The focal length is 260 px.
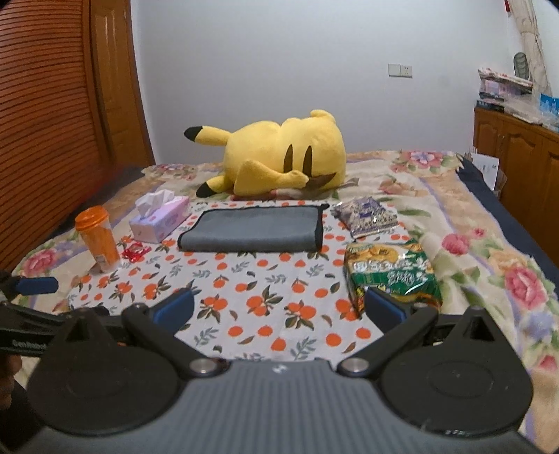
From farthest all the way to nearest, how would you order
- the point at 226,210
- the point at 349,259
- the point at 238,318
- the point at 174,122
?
the point at 174,122, the point at 226,210, the point at 349,259, the point at 238,318

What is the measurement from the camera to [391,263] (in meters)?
0.37

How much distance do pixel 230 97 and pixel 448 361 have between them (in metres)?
1.94

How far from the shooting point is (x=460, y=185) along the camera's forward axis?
0.72 m

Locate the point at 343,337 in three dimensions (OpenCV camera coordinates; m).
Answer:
(0.082, 0.141, 0.310)

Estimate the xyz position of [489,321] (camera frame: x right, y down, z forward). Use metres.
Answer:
(0.072, 0.032, 0.064)

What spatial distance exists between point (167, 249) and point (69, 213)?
1.977ft

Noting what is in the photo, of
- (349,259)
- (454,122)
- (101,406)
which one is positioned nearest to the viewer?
(101,406)

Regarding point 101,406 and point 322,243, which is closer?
point 101,406

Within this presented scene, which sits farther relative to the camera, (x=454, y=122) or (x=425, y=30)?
(x=454, y=122)

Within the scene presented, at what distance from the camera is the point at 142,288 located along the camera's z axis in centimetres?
42.8

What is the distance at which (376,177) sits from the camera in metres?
0.83

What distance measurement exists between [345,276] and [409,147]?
5.211 ft

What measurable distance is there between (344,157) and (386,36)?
4.234ft

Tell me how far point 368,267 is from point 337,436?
0.36 m

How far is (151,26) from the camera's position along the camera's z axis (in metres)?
1.40

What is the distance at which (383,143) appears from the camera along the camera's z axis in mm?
1643

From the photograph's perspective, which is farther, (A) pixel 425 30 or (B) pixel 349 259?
(A) pixel 425 30

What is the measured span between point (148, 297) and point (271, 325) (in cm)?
23.3

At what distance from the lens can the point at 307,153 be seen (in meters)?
0.71

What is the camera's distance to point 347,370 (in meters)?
0.05

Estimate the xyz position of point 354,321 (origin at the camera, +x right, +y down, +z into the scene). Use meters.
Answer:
(0.102, 0.126, 0.332)

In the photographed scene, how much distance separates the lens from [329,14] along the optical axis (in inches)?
49.20
